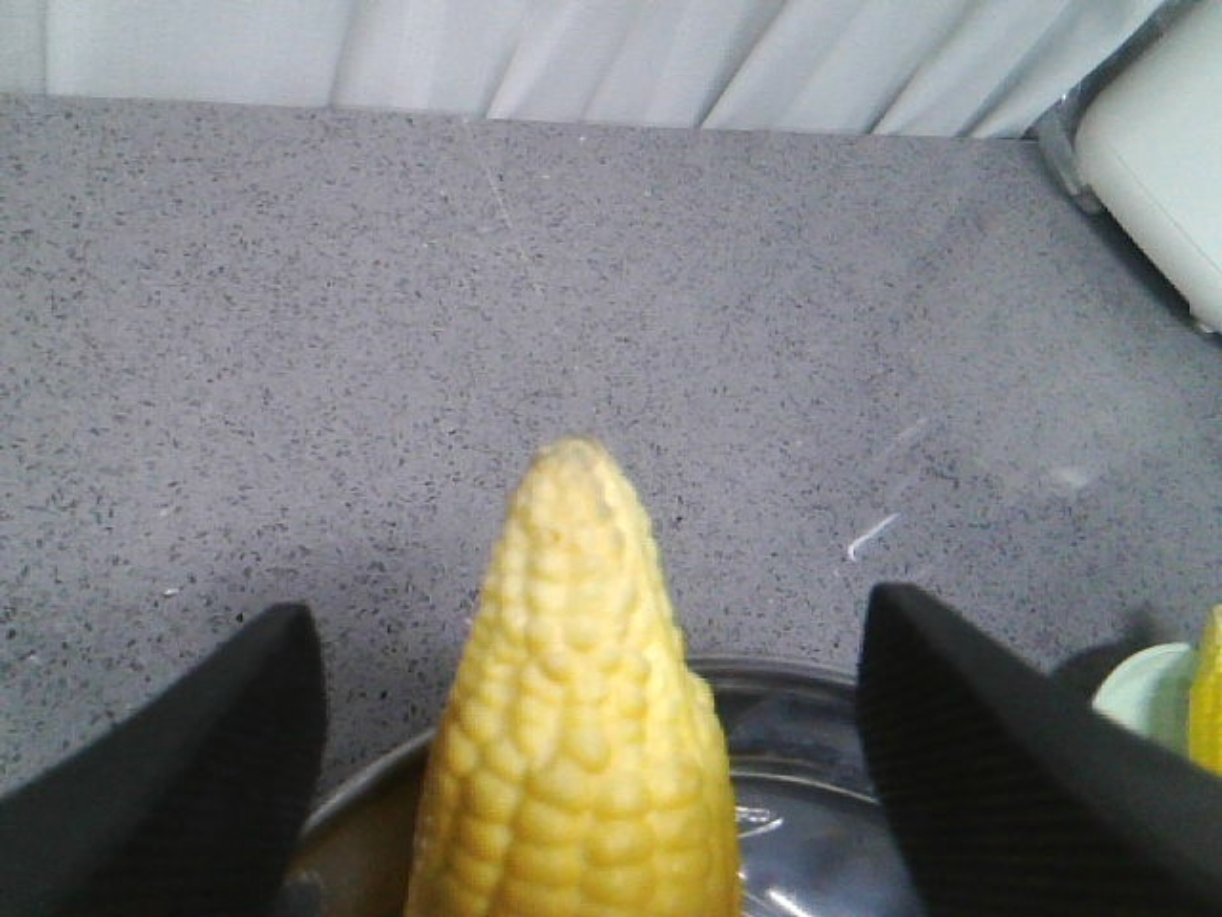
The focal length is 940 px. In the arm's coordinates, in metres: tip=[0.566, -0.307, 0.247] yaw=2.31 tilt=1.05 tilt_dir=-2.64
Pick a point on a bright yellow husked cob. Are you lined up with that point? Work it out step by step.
Bright yellow husked cob: pixel (579, 797)
Where the gripper would land if lowered straight down: (589, 653)
Error right in the image ≈ -0.006 m
Error up in the image ≈ -0.020 m
Image right, in the arm's axes = (cos(yaw), sin(yaw)) = (cos(2.31), sin(2.31)) = (-0.674, 0.739)
Image up, in the arm's axes = (-sin(yaw), cos(yaw)) = (-0.739, -0.674)
Move = error right × image right + error up × image up = -0.006 × (-0.674, 0.739) + (-0.020) × (-0.739, -0.674) = (0.019, 0.009) m
New position = tip + move = (0.566, -0.307) + (0.019, 0.009) = (0.585, -0.298) m
Distance to move = √(0.019² + 0.009²) = 0.021 m
Lined up (within 0.02 m)? 0.021 ≥ 0.02, so no
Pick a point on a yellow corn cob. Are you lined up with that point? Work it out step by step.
Yellow corn cob: pixel (1207, 682)
Where the gripper would land if lowered straight down: (589, 653)
Error right in the image ≈ 0.306 m
Error up in the image ≈ 0.081 m (measured parallel to the ground, though from here the point appears below the landing spot)
Image right, in the arm's axes = (cos(yaw), sin(yaw)) = (cos(2.31), sin(2.31)) = (-0.674, 0.739)
Image up, in the arm's axes = (-sin(yaw), cos(yaw)) = (-0.739, -0.674)
Move = error right × image right + error up × image up = 0.306 × (-0.674, 0.739) + 0.081 × (-0.739, -0.674) = (-0.266, 0.172) m
New position = tip + move = (0.566, -0.307) + (-0.266, 0.172) = (0.300, -0.135) m
Distance to move = √((-0.266)² + 0.172²) = 0.317 m
Lined up (within 0.02 m)? 0.317 ≥ 0.02, so no
